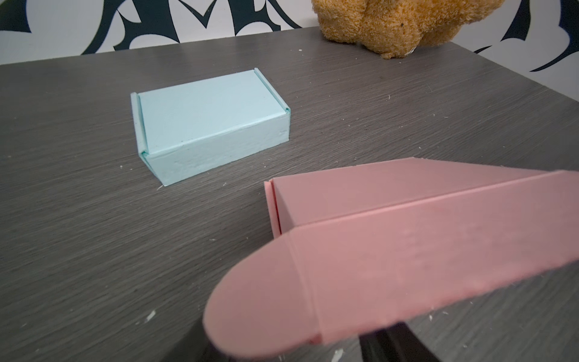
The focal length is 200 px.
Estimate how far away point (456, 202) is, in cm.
8.2
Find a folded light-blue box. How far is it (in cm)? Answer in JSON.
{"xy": [210, 125], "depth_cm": 21.0}
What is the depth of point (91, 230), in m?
0.180
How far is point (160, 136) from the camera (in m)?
0.196
